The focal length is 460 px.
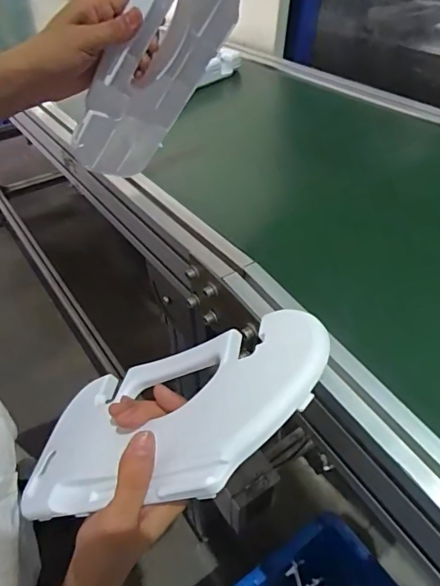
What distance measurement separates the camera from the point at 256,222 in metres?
0.633

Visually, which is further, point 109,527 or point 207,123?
point 207,123

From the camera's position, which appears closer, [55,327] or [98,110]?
[98,110]

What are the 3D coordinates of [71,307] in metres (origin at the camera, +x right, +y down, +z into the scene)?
(-0.613, 0.062, 1.872)

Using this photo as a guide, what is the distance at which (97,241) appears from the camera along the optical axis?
7.131 feet

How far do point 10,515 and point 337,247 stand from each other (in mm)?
514

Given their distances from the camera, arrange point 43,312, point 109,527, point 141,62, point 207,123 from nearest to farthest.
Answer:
1. point 109,527
2. point 141,62
3. point 207,123
4. point 43,312

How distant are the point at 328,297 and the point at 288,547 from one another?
54.8cm

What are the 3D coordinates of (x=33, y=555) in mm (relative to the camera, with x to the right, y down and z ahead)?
(-160, 227, 393)

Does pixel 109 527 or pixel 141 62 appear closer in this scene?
pixel 109 527

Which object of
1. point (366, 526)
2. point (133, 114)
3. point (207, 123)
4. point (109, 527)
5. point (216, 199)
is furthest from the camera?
point (366, 526)

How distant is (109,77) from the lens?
423mm

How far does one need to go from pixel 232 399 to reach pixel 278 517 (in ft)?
4.361

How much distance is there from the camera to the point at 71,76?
1.317 feet

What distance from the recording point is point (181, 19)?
42.9 centimetres

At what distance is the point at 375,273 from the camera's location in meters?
0.655

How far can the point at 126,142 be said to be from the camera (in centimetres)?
50.3

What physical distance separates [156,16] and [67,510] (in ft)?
1.344

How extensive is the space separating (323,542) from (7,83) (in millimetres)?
1092

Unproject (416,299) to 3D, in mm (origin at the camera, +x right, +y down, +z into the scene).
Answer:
(279, 9, 648)

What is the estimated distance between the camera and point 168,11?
0.412 metres

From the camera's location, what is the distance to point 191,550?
1351mm

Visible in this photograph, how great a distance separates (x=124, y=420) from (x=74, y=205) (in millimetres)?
2157
